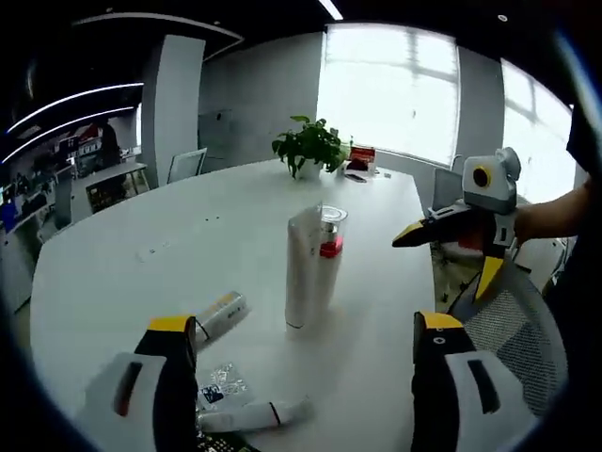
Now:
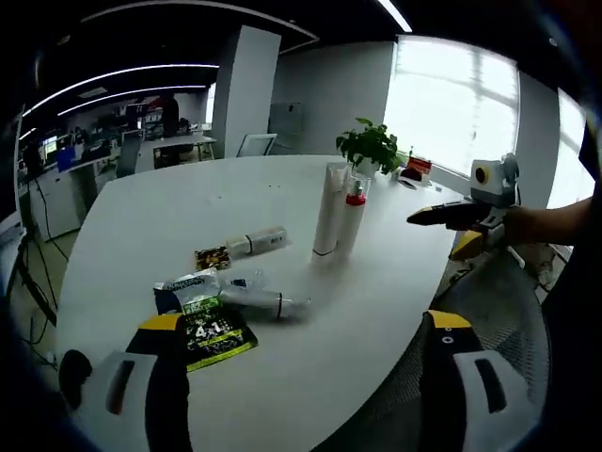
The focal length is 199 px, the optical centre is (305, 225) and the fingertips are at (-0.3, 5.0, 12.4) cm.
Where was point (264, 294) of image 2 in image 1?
[250, 409]
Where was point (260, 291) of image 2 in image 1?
[245, 410]
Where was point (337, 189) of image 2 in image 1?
[309, 250]
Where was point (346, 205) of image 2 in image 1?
[320, 258]
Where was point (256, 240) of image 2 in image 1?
[209, 322]
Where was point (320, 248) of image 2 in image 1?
[295, 320]
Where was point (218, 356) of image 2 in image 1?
out of view
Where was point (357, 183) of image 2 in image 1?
[330, 225]
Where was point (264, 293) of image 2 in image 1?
[250, 408]
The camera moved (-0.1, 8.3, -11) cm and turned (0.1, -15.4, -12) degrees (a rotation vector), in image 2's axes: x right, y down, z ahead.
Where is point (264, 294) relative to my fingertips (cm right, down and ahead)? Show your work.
In image 1: (250, 409)
Lens distortion: too large to triangulate
Estimated depth ≈ 24.7 cm
Right of the camera ≈ -5.4 cm
Down from the camera ≈ 9.0 cm
From the fingertips = (right, down, depth) - fingertips = (-5.4, 9.0, 24.7) - (-0.3, 5.0, 12.4) = (-5.1, 4.0, 12.3) cm
Between the fingers? no
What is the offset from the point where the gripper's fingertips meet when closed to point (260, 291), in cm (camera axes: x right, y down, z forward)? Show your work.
In image 1: (245, 410)
Lens distortion: too large to triangulate
Estimated depth ≈ 25.1 cm
Right of the camera ≈ -6.1 cm
Down from the camera ≈ 8.8 cm
From the fingertips = (right, down, depth) - fingertips = (-6.1, 8.8, 25.1) - (-0.3, 5.0, 12.4) = (-5.8, 3.8, 12.7) cm
Between the fingers? no
